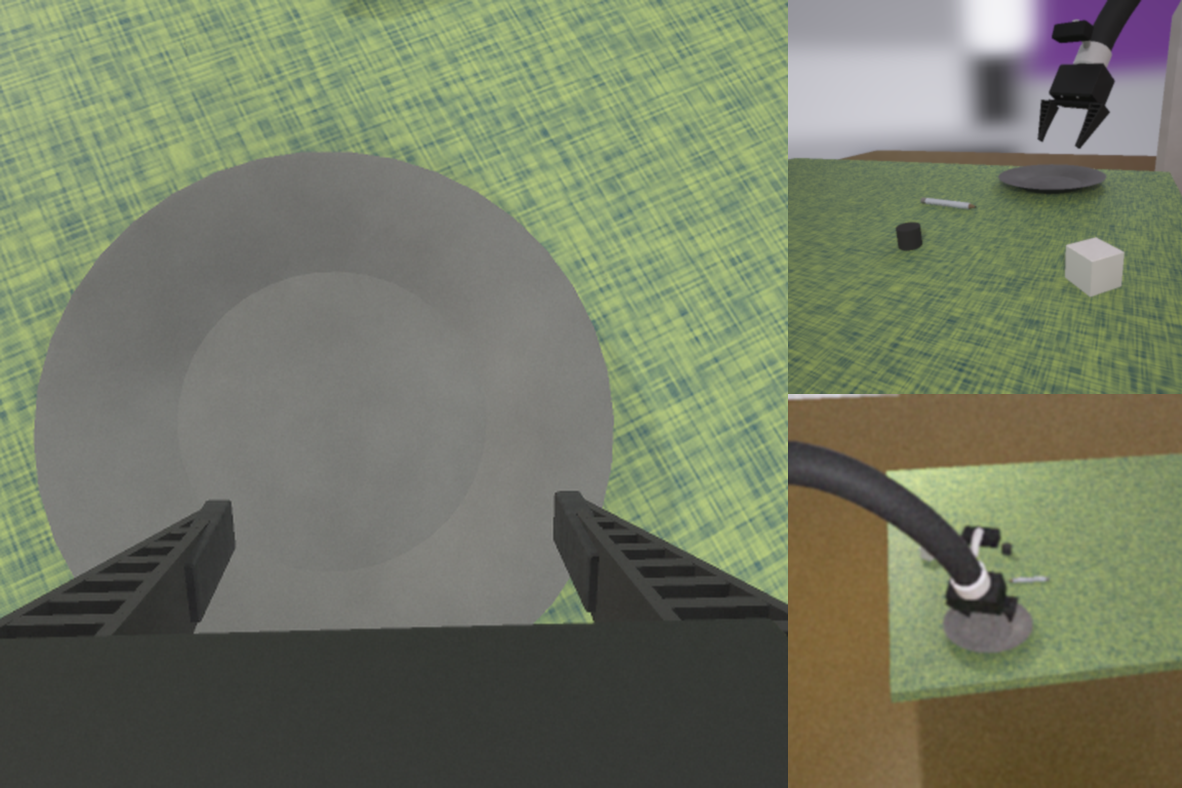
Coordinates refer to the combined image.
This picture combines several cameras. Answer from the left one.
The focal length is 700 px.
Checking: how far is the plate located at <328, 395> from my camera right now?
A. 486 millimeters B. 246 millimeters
B. 246 millimeters

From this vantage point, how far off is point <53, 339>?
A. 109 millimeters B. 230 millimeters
B. 230 millimeters

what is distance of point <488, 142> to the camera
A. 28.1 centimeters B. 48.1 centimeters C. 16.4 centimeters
A. 28.1 centimeters

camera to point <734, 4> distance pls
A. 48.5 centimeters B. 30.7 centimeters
B. 30.7 centimeters

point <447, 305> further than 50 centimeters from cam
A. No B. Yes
A. No

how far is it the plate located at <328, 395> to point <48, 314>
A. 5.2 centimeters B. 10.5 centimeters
B. 10.5 centimeters

